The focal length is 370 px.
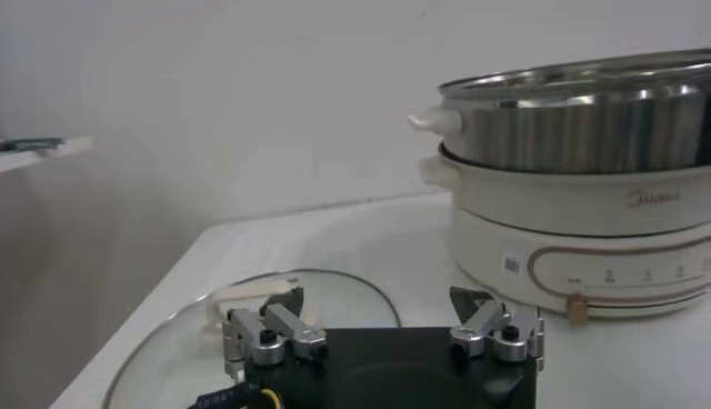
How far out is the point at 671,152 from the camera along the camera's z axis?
10.59 inches

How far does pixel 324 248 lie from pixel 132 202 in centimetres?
41.5

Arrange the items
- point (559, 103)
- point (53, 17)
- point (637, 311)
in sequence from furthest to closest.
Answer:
point (53, 17), point (637, 311), point (559, 103)

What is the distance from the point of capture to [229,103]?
64.8 cm

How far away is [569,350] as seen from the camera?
313 mm

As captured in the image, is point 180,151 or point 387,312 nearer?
point 387,312

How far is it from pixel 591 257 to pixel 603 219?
3.6cm

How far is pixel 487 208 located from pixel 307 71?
1.389ft

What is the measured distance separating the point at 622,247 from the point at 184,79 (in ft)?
2.188

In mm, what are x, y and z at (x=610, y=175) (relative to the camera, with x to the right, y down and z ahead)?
(195, -26, 281)

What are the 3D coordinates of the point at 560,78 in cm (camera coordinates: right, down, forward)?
(27.0, -17.4, 48.6)

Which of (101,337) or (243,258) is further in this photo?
(101,337)

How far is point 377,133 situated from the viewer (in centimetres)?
68.1

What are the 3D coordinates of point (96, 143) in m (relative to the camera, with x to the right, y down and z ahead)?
(-0.478, -0.116, 0.656)

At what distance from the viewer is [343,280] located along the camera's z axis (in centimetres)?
46.2

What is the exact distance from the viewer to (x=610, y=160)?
28.0 cm

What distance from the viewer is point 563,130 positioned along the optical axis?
0.286 m

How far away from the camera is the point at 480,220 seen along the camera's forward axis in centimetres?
37.6

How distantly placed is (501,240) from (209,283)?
38.5 cm

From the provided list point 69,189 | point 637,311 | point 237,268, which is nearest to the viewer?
point 637,311

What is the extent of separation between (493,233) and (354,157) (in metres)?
0.379

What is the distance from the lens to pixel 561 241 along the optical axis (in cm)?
32.1

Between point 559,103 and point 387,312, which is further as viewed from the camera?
point 387,312
